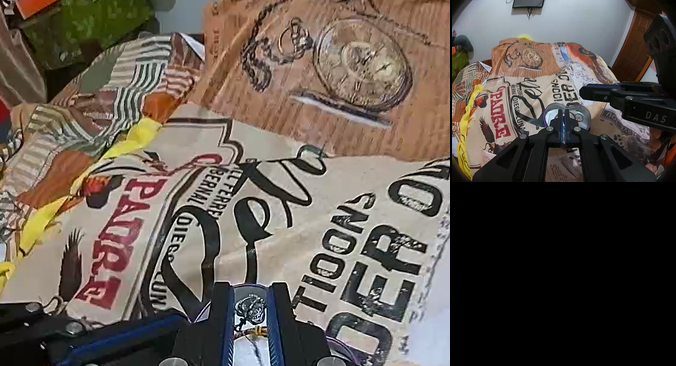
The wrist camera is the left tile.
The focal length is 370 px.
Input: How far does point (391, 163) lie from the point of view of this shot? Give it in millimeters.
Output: 338 millimeters
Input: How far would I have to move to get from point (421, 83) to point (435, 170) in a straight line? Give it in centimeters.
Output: 21.8 centimeters
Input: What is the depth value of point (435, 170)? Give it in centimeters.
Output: 25.0 centimeters
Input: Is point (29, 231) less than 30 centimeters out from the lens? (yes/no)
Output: no
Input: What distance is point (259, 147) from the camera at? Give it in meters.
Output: 0.419 meters
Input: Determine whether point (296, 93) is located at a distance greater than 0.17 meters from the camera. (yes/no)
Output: yes
